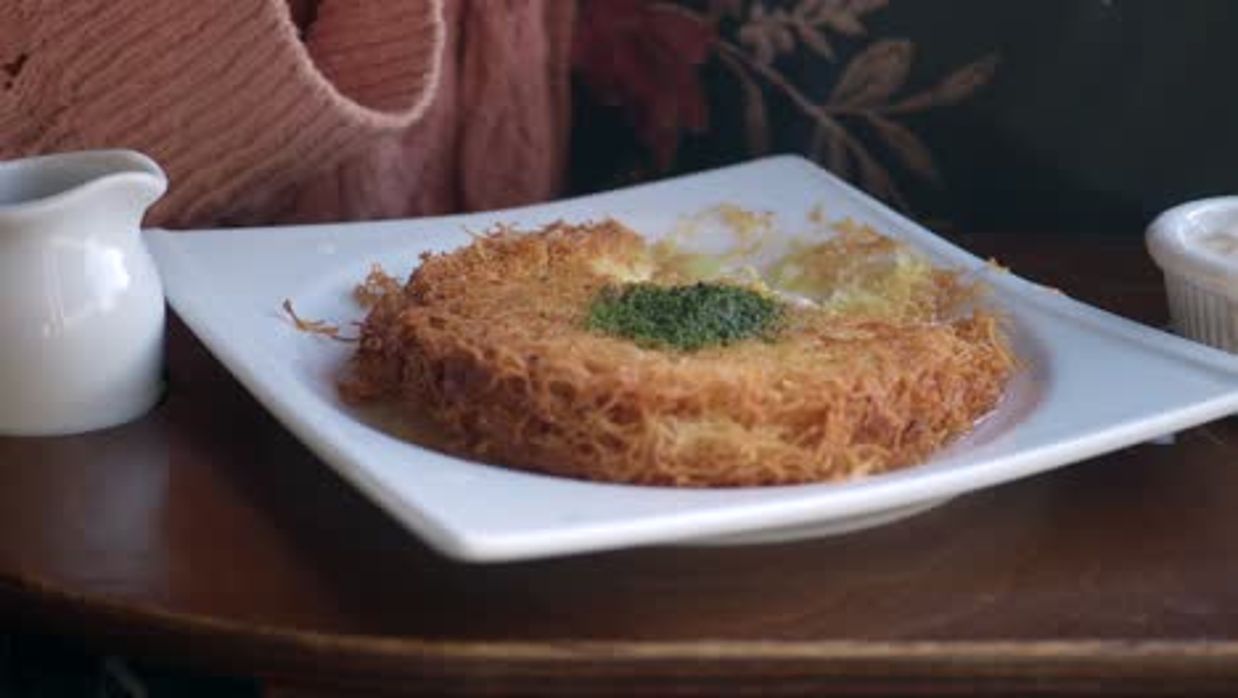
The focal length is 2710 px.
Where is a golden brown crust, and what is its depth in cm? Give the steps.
Position in the image: (654, 397)
Endpoints: (363, 339), (982, 413)
Size in pixels = √((982 − 363)² + (413 − 339)²) = 623 px
Real size ≈ 15.0 cm
Distance from the camera = focal length × real size ÷ size in pixels = 2710 × 15.0 ÷ 623 = 65.2 cm
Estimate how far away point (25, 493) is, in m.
0.646
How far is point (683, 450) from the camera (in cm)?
62.5
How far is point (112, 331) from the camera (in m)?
0.689
